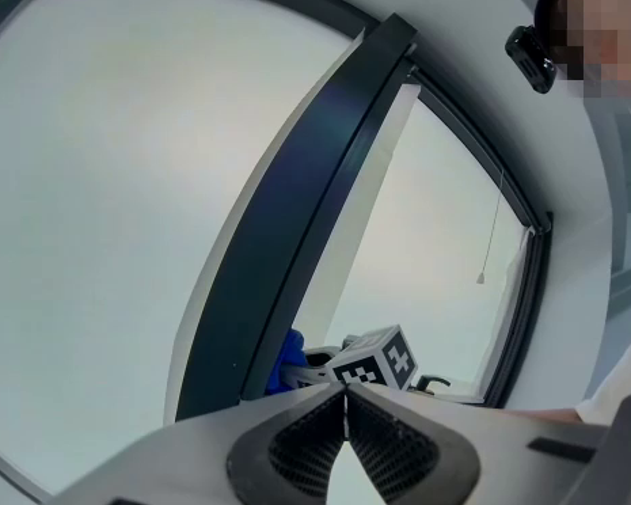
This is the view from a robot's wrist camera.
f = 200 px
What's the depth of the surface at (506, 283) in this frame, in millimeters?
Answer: 557 mm.
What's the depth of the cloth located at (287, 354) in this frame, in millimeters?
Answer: 285 mm.
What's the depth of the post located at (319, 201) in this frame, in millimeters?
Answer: 275 mm.
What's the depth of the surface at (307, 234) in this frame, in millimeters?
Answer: 284 mm.
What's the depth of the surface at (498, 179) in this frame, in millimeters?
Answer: 497 mm.
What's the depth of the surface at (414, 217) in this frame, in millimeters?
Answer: 436 mm.
